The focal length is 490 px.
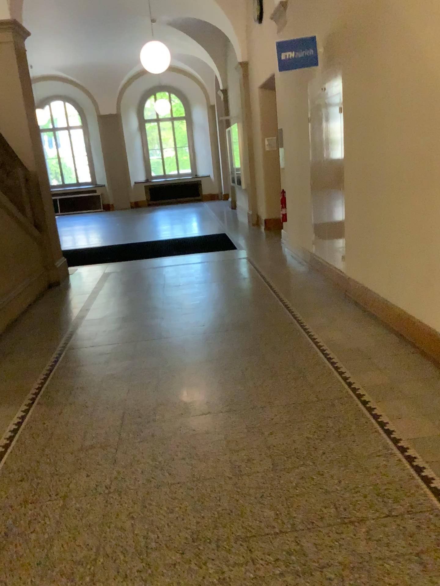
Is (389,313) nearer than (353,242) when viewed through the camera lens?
Yes

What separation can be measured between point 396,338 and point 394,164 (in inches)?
51.7

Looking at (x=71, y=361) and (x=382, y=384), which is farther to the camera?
(x=71, y=361)

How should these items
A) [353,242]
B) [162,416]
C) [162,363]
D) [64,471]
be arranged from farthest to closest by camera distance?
1. [353,242]
2. [162,363]
3. [162,416]
4. [64,471]

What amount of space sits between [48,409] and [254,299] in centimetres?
245

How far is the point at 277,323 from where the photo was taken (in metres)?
4.32

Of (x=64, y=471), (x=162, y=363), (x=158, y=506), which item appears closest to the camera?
(x=158, y=506)

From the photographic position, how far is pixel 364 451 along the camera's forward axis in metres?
2.42

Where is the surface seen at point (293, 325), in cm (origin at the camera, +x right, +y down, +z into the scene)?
(64, 33, 422)

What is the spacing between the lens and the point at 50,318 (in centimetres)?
500

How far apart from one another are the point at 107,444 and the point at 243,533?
3.33 ft

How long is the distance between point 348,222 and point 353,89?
1188 mm

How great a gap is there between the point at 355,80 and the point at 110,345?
309 centimetres

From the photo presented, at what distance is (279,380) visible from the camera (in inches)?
128

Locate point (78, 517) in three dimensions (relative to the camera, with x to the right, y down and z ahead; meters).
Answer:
(-0.62, 1.02, 2.15)

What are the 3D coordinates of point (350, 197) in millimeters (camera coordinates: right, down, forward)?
(1240, -846, 4605)

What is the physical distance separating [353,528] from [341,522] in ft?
0.18

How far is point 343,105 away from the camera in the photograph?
15.0 ft

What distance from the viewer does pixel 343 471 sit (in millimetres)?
2283

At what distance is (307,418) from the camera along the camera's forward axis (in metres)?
2.76

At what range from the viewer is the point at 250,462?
2.42 metres

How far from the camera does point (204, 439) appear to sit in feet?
8.71

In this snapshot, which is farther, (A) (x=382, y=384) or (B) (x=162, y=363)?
(B) (x=162, y=363)
